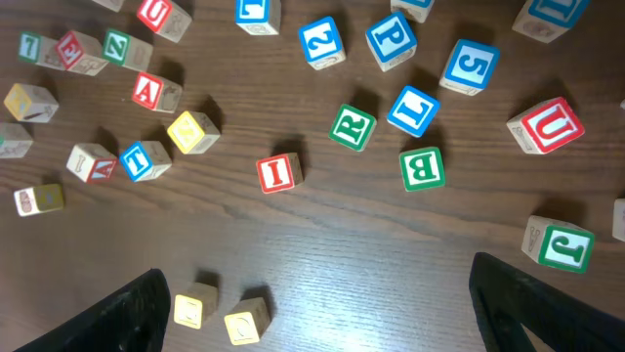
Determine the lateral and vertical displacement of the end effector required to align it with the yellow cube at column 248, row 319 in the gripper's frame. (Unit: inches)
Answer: Move the gripper 2.3 in to the left and 6.8 in down.
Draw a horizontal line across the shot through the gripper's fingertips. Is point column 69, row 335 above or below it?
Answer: Point column 69, row 335 appears below the gripper's fingertips in the shot.
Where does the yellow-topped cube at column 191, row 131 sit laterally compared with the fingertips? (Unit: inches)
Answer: Just about 4.3 in to the left.
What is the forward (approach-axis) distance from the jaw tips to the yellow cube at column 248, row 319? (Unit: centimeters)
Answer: 13.9 cm from the fingertips.
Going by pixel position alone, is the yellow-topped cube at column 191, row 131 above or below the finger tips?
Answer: In the camera image, the yellow-topped cube at column 191, row 131 is above the finger tips.
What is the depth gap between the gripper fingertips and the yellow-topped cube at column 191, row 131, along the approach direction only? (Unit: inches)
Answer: About 8.3 in, forward only.
